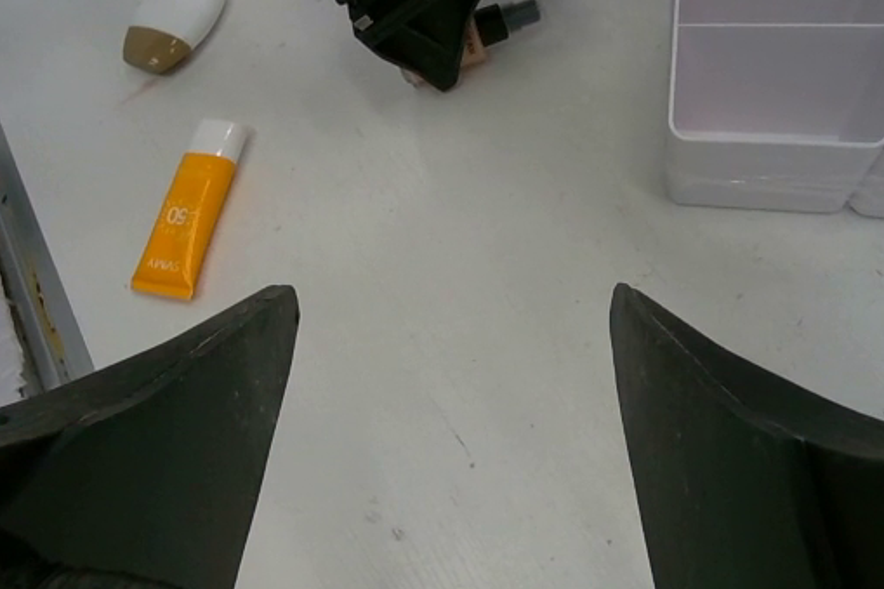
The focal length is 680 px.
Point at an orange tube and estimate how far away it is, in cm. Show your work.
Pixel: (174, 254)
Opposite edges: (160, 293), (219, 122)
Apparent size = sqrt((219 - 160)**2 + (293 - 122)**2) = 181 px
Real size ~ 11.4 cm
Distance = focal length * real size / apparent size = 680 * 11.4 / 181 = 42.8 cm
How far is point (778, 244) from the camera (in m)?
0.35
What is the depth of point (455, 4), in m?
0.37
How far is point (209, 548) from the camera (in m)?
0.10
